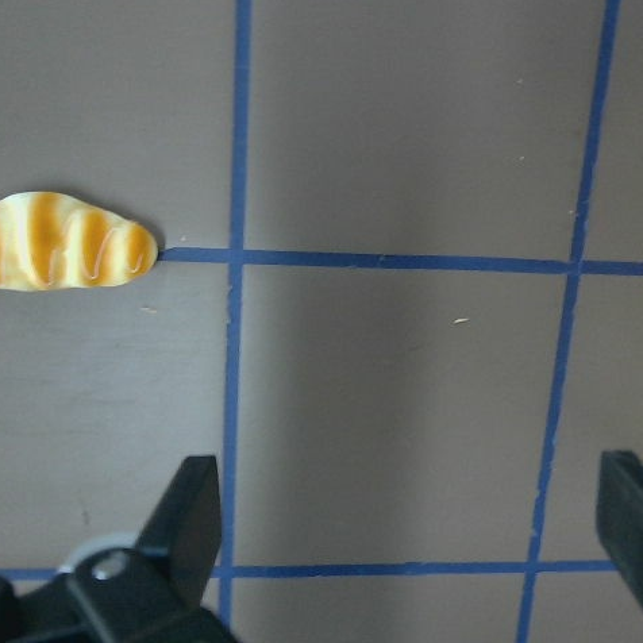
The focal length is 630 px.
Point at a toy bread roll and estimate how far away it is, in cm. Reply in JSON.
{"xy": [31, 241], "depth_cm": 37.8}
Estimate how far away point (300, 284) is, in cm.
43.2
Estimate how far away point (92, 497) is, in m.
0.453
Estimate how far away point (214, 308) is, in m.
0.430
